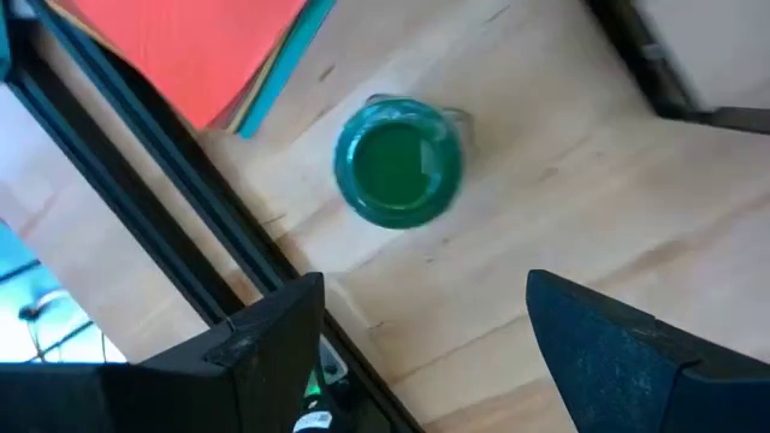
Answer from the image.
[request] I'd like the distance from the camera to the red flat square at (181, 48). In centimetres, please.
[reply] roughly 22.5 centimetres
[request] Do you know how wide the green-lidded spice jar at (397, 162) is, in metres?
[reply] roughly 0.044 metres
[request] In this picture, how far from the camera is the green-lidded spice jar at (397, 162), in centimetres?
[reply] roughly 12.8 centimetres
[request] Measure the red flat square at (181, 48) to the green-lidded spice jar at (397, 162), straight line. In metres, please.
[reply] roughly 0.177 metres
